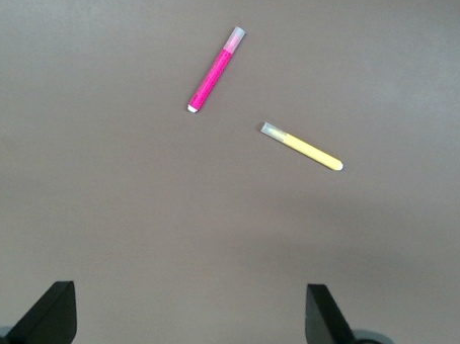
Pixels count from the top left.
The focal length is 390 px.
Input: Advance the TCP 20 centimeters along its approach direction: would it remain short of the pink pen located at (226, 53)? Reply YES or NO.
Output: YES.
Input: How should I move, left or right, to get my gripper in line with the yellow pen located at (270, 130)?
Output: right
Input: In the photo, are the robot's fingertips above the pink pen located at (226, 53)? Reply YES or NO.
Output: NO.
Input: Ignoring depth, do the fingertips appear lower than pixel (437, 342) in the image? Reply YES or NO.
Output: NO.
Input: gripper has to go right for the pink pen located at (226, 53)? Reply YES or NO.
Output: YES.
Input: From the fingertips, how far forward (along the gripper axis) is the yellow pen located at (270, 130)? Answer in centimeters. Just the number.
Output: 41
